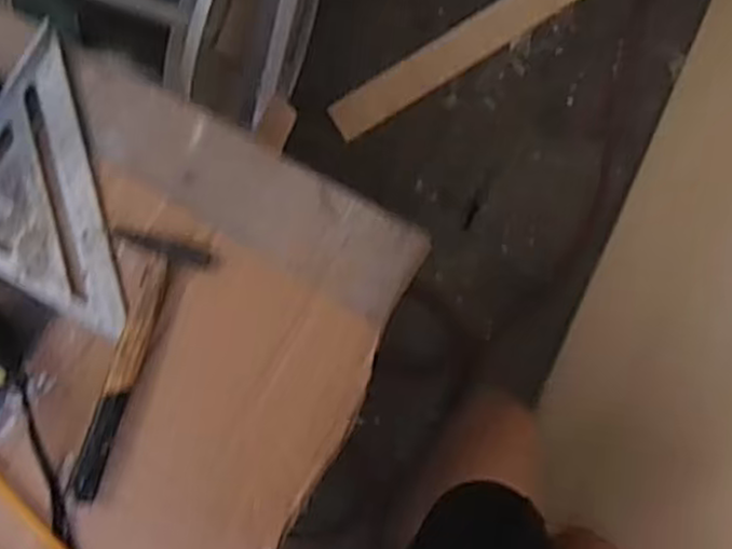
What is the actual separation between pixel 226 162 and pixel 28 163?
0.504 feet

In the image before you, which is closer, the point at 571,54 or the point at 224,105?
the point at 224,105

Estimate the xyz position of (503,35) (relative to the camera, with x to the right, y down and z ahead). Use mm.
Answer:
(232, -406, 1383)

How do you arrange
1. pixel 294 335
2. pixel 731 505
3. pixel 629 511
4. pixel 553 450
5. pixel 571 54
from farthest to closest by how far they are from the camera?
pixel 571 54
pixel 553 450
pixel 629 511
pixel 731 505
pixel 294 335

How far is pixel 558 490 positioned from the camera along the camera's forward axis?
1188 millimetres

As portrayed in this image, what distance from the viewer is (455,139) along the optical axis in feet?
4.56

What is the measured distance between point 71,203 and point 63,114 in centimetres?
7.1

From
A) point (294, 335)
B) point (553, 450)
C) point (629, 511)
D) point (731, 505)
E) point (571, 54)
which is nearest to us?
point (294, 335)

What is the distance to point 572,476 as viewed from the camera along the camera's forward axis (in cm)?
118.8

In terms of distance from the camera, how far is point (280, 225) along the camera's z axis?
615mm

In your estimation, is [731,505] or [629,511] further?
[629,511]

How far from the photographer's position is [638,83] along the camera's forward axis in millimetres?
1363

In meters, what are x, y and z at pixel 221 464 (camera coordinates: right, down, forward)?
(-0.108, 0.142, 0.610)

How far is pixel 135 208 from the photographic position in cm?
61.9

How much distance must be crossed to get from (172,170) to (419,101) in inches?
32.98

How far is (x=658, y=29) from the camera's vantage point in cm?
136.8

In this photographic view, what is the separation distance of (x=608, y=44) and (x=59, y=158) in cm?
103.2

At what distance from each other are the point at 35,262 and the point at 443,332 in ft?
2.90

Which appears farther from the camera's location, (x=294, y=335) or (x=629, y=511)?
(x=629, y=511)

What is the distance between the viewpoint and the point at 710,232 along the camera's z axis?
3.648ft

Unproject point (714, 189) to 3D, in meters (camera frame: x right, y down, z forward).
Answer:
(0.463, -0.114, 1.115)

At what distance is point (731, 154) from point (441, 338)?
53.7cm

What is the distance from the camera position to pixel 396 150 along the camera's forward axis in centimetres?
139.1
